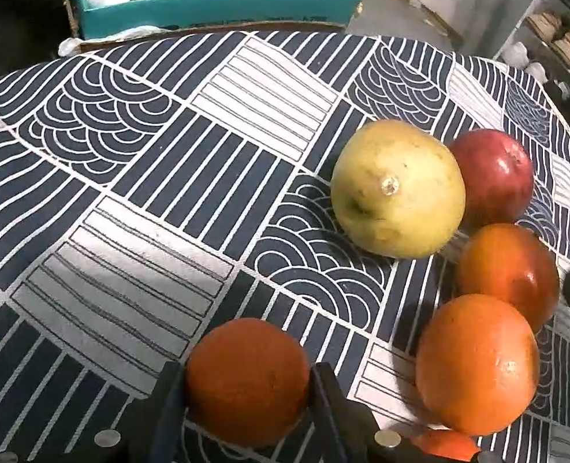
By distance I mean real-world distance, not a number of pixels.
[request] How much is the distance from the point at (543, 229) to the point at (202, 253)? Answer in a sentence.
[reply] The vector from the point at (543, 229) to the point at (202, 253) has a length of 27.9 centimetres.
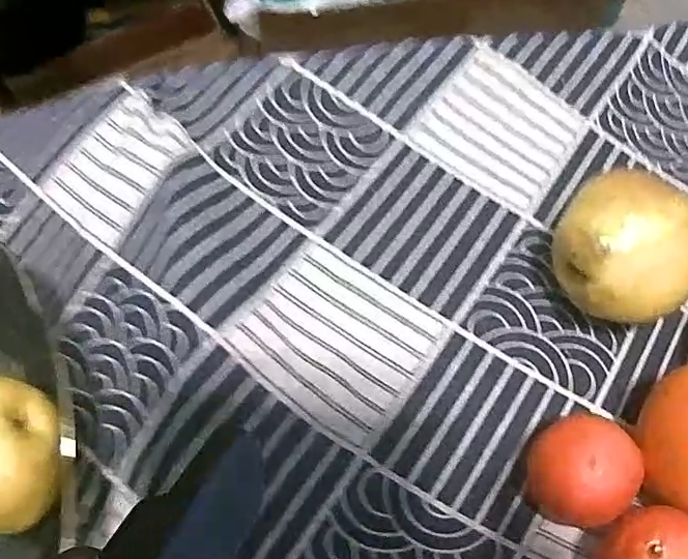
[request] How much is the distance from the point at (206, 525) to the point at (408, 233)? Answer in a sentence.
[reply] The vector from the point at (206, 525) to the point at (408, 233) has a length of 22.1 centimetres.
